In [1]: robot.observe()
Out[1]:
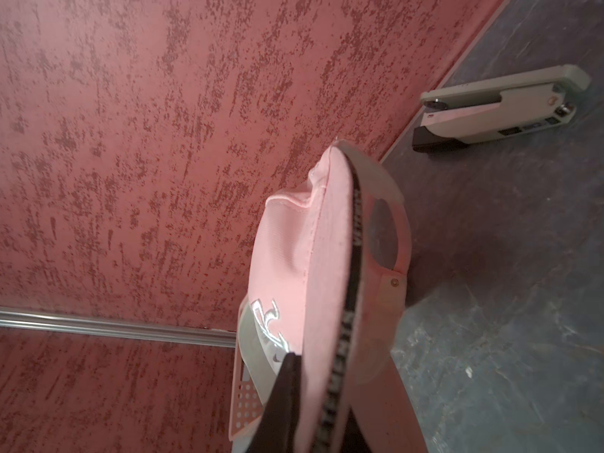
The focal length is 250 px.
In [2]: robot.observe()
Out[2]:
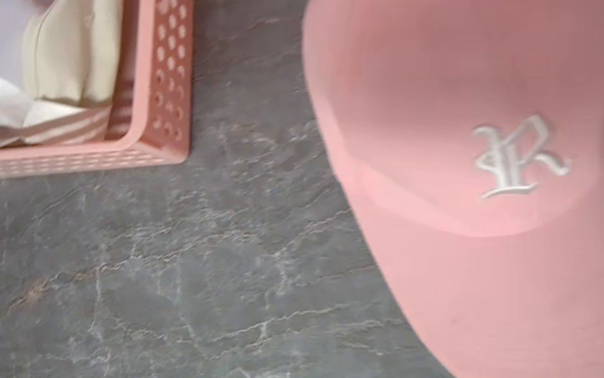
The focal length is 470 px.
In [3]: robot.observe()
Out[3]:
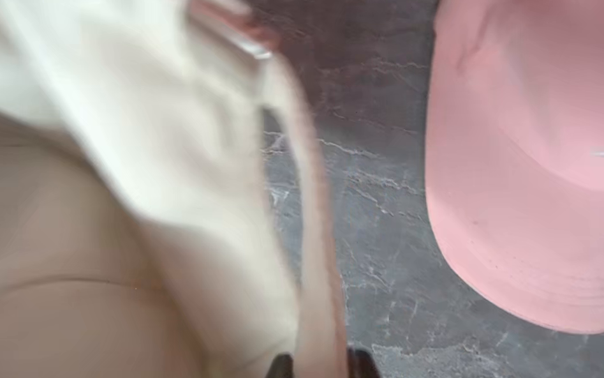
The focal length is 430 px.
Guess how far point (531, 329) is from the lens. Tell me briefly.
The z-distance from the camera to point (531, 329) is 29.2 cm.

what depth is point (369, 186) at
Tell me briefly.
The depth of point (369, 186) is 26.1 cm.

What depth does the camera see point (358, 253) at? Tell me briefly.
Point (358, 253) lies at roughly 27.2 cm from the camera.

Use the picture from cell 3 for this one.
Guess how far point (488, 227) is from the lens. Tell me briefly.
From the lens, point (488, 227) is about 24.4 cm away.

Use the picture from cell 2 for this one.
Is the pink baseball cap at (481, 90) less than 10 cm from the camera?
no

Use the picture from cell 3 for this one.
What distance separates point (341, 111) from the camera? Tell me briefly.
The camera is separated from point (341, 111) by 24.9 cm.

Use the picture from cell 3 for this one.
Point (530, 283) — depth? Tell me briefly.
The camera sees point (530, 283) at a depth of 24.1 cm.

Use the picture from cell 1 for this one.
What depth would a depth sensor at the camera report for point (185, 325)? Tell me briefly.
The scene depth at point (185, 325) is 80.6 cm.

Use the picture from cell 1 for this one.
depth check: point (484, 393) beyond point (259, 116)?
no

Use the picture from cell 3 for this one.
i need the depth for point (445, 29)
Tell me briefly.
From the lens, point (445, 29) is about 22.3 cm away.

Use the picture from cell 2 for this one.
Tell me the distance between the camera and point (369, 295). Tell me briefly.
The scene depth at point (369, 295) is 30.2 cm.

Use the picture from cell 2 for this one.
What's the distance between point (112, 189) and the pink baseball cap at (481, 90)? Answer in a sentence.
From point (112, 189) to the pink baseball cap at (481, 90) it is 27.8 cm.

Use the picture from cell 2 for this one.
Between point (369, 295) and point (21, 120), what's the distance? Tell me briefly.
The distance from point (369, 295) to point (21, 120) is 27.0 cm.

